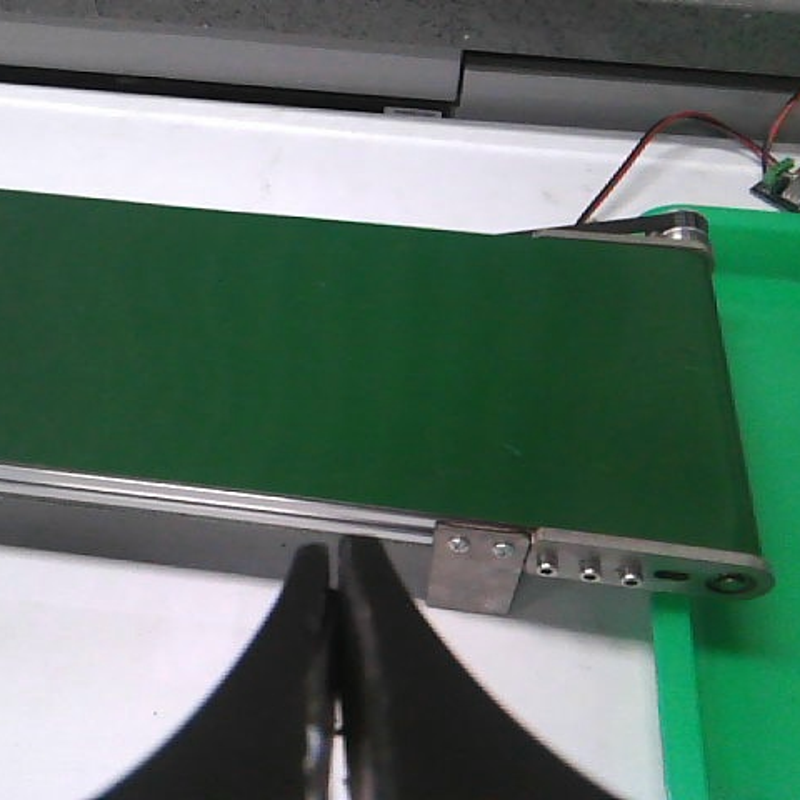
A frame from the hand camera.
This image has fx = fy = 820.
**Do you know how far the fingertips are from the green tray seen at (765,679)? Roughly is fine.**
267 millimetres

